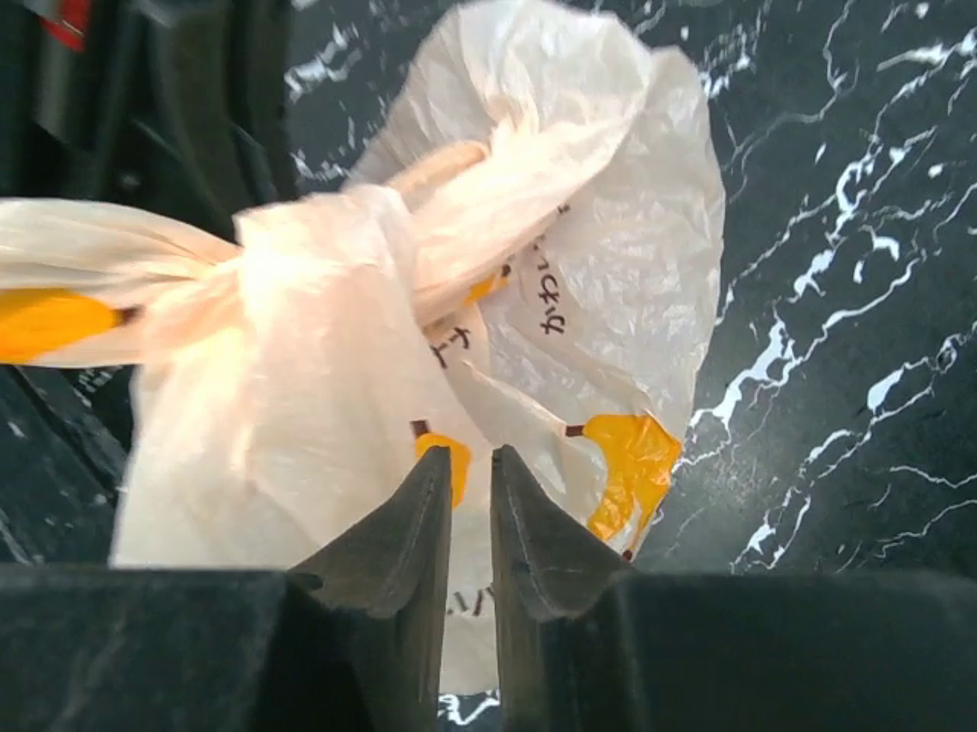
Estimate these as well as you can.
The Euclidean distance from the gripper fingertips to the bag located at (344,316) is 4.4 centimetres.
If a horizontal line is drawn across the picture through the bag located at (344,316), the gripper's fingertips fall below it.
